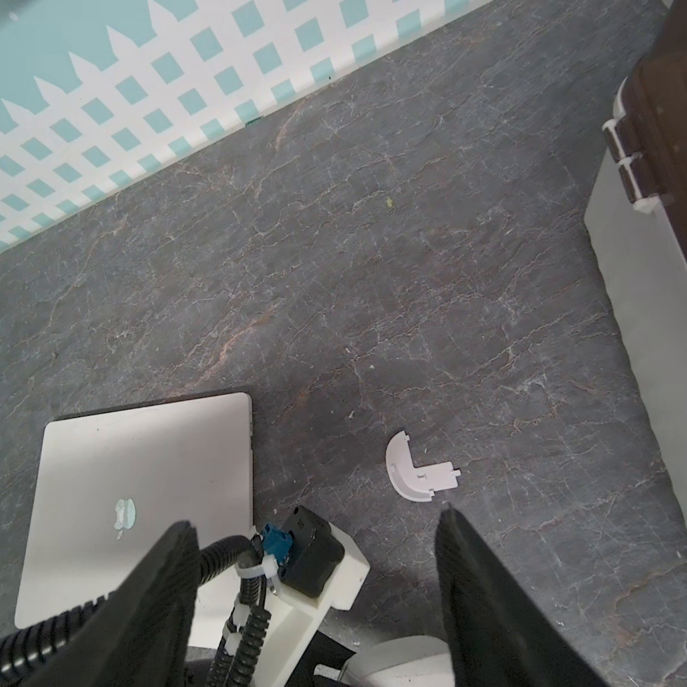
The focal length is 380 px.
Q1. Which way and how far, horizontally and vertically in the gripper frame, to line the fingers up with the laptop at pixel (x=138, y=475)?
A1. You'd move 196 millimeters left and 240 millimeters down.

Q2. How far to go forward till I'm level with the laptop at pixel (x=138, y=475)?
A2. That'd be 257 millimeters.

